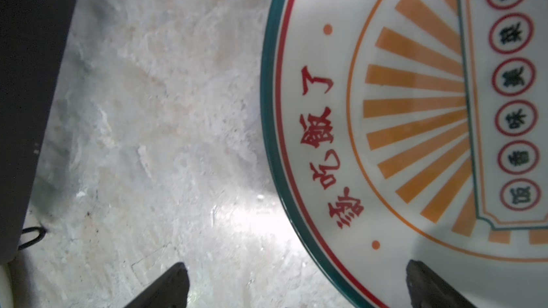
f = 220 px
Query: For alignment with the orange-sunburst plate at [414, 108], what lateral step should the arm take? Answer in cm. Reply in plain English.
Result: Compared with the fingertips, the orange-sunburst plate at [414, 108] sits off to the side by 5.0 centimetres to the right.
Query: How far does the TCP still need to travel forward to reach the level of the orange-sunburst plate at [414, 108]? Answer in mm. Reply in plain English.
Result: Projected onto the approach axis, the distance from the fingertips to the orange-sunburst plate at [414, 108] comes to 27 millimetres.
